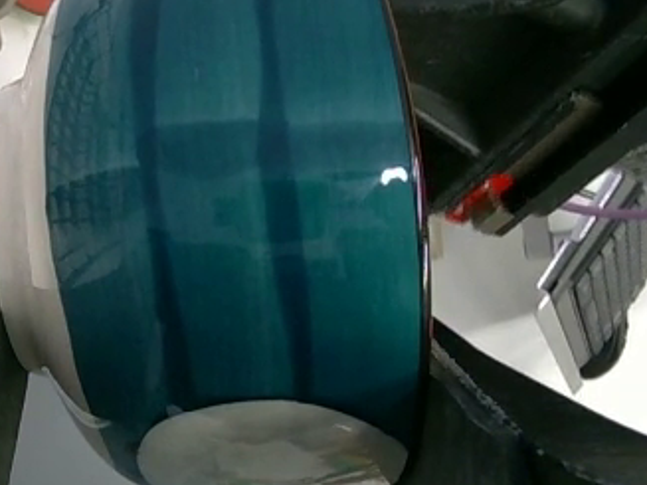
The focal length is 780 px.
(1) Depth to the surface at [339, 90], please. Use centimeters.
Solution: 10.1 centimeters
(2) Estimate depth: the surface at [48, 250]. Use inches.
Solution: 4.0 inches
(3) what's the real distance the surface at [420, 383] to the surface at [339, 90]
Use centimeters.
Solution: 4.1 centimeters
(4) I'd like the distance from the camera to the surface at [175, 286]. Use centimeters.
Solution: 9.9 centimeters
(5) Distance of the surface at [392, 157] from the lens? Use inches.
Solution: 4.0 inches
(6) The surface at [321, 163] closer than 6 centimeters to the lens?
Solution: Nope
